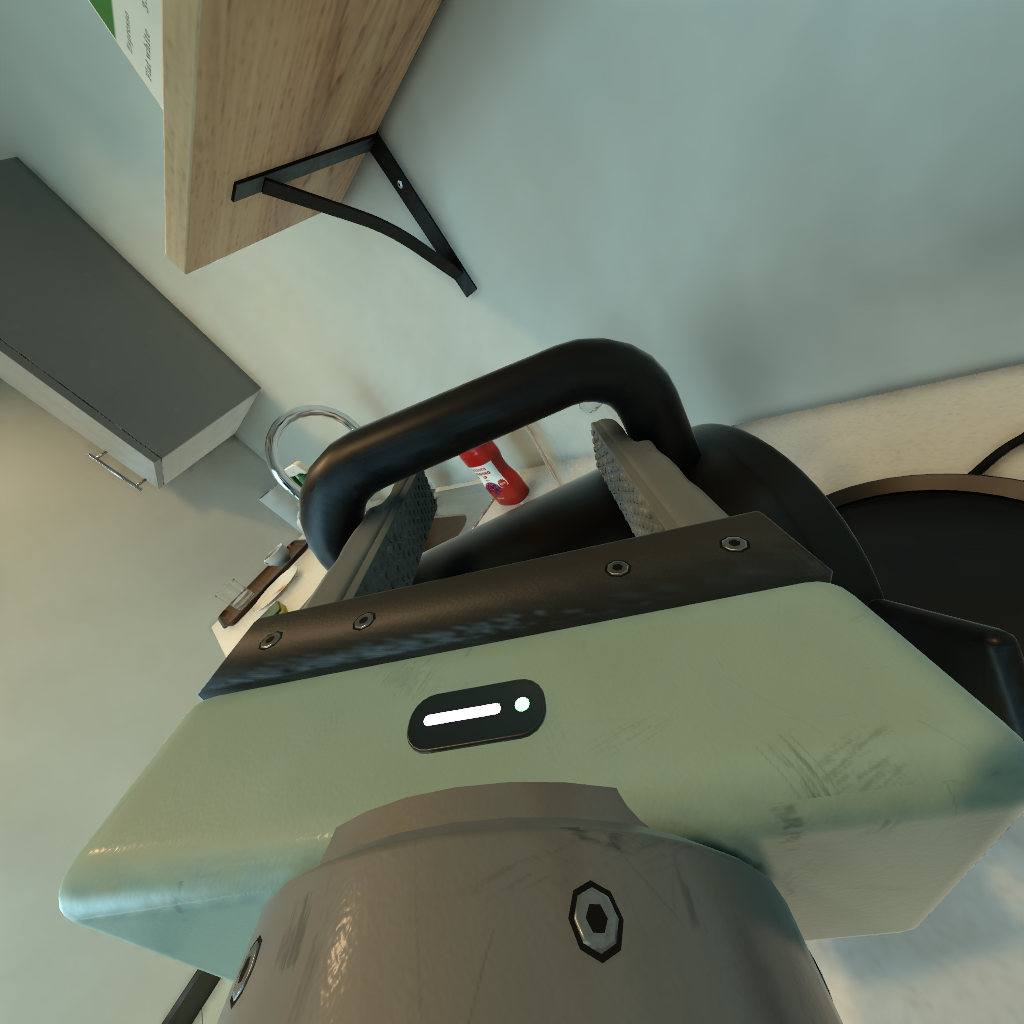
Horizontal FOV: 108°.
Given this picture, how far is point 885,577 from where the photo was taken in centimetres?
25.6

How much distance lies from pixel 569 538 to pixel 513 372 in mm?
67

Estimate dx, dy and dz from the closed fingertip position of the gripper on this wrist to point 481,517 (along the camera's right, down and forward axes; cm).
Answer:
(-5.9, 3.3, 54.1)

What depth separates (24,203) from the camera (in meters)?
0.81

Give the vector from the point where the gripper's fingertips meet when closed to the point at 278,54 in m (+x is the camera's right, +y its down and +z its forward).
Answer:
(-0.159, -0.292, 0.071)

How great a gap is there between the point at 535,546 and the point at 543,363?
7.1cm

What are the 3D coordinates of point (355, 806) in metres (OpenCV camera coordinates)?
(-0.018, 0.035, 0.044)

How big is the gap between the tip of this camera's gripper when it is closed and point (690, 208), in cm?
35.3

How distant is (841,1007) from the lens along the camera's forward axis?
166mm

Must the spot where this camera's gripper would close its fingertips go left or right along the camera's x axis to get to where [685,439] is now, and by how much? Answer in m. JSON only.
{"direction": "right", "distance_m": 0.069}

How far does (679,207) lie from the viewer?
35.2 cm

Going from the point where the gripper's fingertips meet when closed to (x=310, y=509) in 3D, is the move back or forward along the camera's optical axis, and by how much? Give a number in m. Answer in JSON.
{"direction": "back", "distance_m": 0.049}

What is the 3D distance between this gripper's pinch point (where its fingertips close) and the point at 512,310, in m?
0.42

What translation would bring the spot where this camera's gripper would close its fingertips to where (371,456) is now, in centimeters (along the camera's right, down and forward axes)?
(-4.8, 0.3, -5.5)

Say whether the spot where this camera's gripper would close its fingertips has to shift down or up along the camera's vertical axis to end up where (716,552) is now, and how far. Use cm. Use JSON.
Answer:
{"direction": "down", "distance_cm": 3.0}

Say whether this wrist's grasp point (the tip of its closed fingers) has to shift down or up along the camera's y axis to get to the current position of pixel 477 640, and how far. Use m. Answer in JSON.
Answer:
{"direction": "down", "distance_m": 0.044}

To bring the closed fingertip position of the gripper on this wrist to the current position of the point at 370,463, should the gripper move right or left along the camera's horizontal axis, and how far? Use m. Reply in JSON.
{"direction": "left", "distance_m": 0.049}

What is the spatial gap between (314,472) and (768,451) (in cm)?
17.3

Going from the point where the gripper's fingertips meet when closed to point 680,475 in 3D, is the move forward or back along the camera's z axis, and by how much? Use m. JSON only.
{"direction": "back", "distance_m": 0.072}

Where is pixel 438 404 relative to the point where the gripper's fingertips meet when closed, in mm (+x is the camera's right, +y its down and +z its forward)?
(-25, -15, -55)
